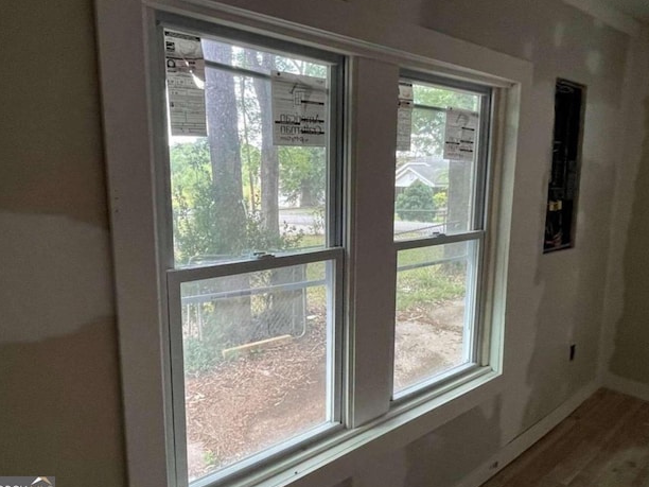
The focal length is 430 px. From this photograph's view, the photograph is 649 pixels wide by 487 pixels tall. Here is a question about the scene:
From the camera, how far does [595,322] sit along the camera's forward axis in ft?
10.4

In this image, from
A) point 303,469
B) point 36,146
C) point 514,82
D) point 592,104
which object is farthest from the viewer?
point 592,104

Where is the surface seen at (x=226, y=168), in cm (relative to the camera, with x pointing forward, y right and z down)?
(132, -30, -23)

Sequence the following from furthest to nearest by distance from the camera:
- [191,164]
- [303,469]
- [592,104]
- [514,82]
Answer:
[592,104] → [514,82] → [303,469] → [191,164]

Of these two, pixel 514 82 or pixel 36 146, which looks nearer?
pixel 36 146

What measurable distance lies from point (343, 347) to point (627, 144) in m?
2.75

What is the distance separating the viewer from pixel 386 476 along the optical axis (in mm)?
1806

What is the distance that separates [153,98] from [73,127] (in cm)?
23

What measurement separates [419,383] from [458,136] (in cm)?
119

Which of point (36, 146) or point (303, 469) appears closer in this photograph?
point (36, 146)

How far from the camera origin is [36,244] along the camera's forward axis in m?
0.95

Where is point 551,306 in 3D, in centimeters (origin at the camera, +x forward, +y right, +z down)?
(264, 139, 38)

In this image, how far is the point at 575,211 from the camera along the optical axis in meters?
2.75

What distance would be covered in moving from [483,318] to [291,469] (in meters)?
1.32

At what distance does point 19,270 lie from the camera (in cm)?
93

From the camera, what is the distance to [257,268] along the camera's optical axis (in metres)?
1.38

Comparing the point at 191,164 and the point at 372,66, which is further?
the point at 372,66

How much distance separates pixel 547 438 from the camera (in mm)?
2738

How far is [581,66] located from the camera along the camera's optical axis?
8.24 feet

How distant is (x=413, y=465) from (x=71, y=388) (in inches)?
58.8

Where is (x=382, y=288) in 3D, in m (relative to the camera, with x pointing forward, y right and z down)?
(1.72, 0.23, 0.18)

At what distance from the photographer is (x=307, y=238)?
154 cm

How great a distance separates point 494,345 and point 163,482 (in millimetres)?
1765
